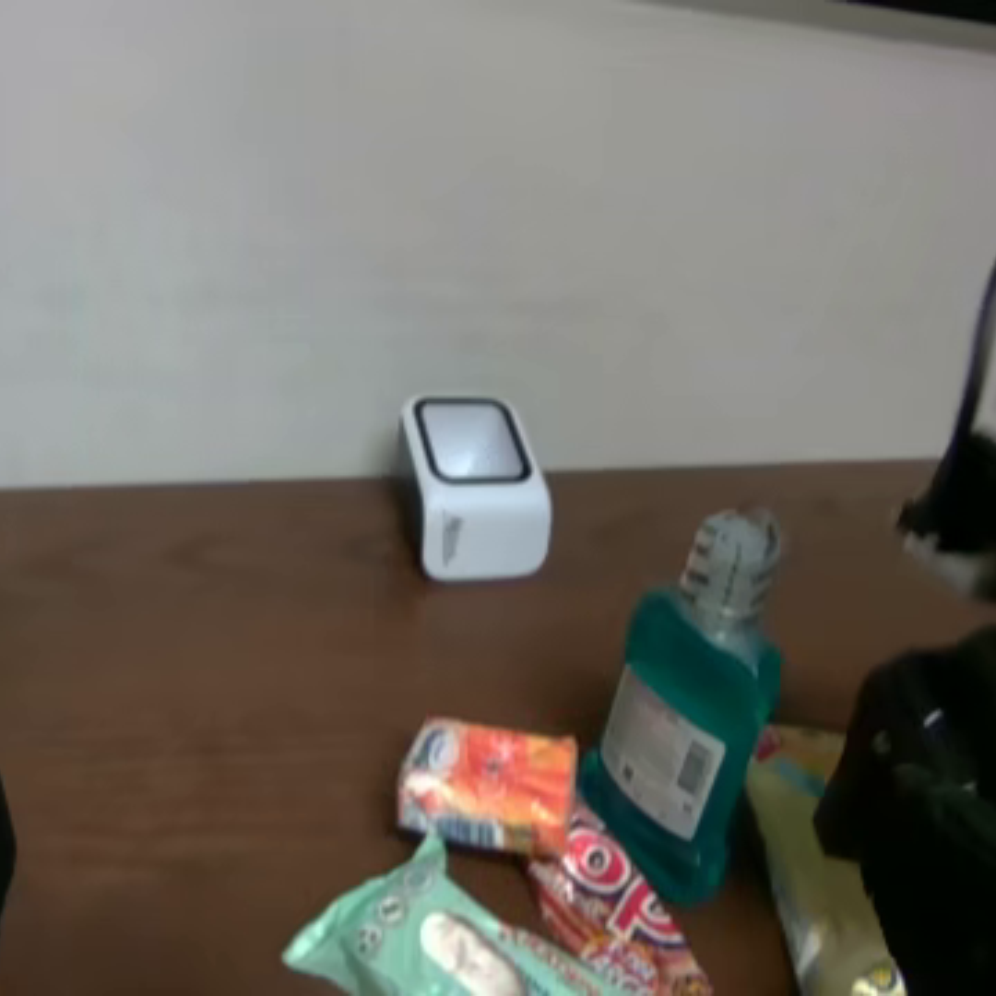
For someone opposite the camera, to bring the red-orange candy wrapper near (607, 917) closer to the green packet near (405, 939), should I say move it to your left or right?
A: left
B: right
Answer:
B
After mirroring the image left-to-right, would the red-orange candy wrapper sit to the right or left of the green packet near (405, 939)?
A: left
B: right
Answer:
A
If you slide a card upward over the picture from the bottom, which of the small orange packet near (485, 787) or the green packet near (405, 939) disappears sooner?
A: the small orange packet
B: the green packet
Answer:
B
